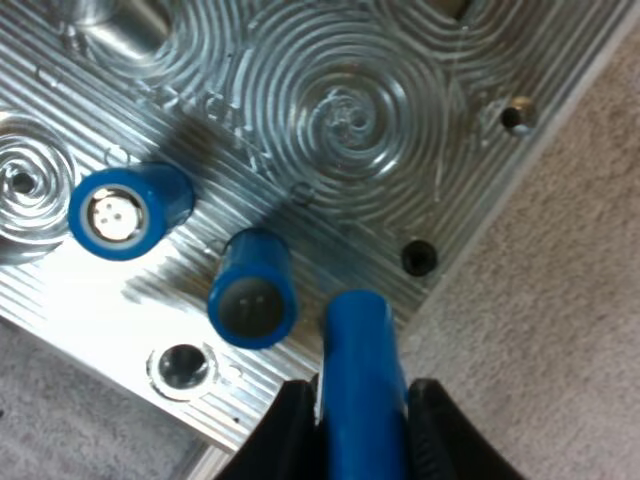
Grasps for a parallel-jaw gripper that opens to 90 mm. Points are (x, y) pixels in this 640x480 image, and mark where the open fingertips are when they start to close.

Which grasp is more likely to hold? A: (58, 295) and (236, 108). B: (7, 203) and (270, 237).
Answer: A

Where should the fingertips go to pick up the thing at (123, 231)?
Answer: [[81, 314], [213, 81]]

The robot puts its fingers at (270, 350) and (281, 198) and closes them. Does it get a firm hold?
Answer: Yes

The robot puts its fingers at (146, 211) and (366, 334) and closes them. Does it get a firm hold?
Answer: No

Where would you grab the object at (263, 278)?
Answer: [[216, 337], [297, 217]]

